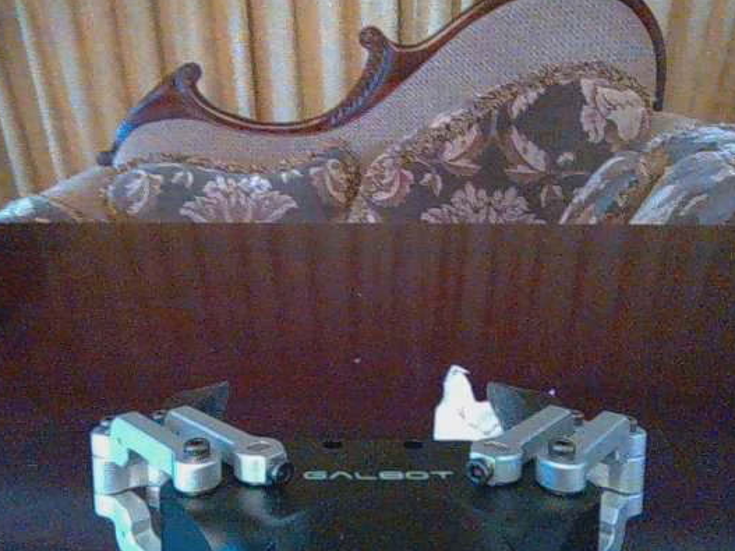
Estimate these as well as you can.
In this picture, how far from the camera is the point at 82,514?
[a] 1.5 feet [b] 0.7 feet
b
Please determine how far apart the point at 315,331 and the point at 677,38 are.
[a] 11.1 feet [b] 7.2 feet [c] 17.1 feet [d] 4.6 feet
b
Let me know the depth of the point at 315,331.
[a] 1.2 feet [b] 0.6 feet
a
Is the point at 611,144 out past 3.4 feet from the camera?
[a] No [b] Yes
b
